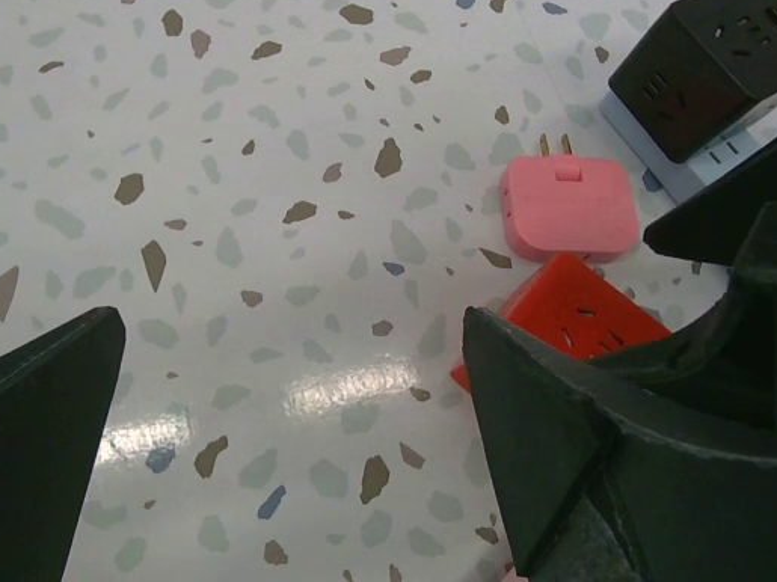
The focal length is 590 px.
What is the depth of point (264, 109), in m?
0.334
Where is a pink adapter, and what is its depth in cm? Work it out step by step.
Pixel: (566, 204)
Opposite edges: (503, 198), (632, 198)
Size in pixels = 632 - 503 = 129 px
Real size ≈ 6.8 cm
Distance = focal length × real size / size in pixels = 590 × 6.8 / 129 = 31.1 cm
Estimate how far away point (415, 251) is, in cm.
30.5
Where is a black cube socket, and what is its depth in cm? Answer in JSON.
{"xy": [711, 68], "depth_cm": 25.7}
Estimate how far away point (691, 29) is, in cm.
25.9
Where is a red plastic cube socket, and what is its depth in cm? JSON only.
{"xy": [566, 306], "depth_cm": 23.5}
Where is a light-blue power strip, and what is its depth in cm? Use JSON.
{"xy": [684, 178], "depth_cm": 30.8}
